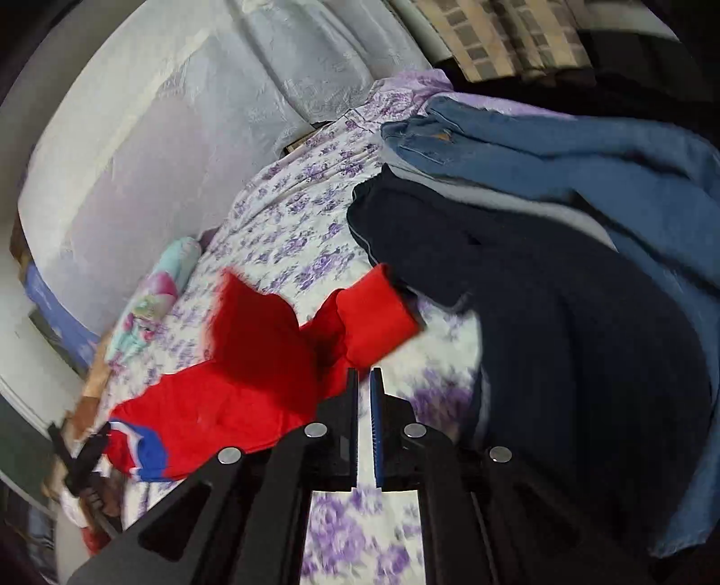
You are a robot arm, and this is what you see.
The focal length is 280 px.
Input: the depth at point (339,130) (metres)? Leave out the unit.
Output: 0.666
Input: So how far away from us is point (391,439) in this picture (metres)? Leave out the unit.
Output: 0.076
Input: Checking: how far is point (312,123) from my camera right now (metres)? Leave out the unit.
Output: 0.691
